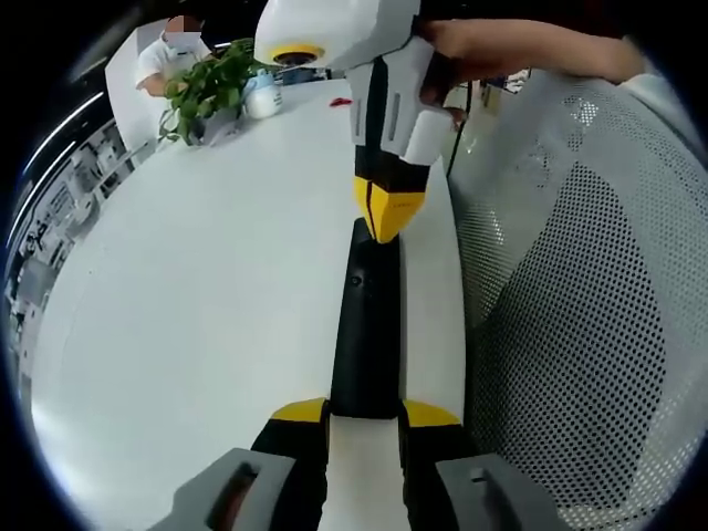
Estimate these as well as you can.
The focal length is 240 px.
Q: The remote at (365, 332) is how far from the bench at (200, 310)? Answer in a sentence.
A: The actual distance between the bench at (200, 310) and the remote at (365, 332) is close to 14.2cm.
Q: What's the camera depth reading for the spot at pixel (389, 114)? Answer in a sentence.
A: The distance between the lens and the spot at pixel (389, 114) is 9.5cm.
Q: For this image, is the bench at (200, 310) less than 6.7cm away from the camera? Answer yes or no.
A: No
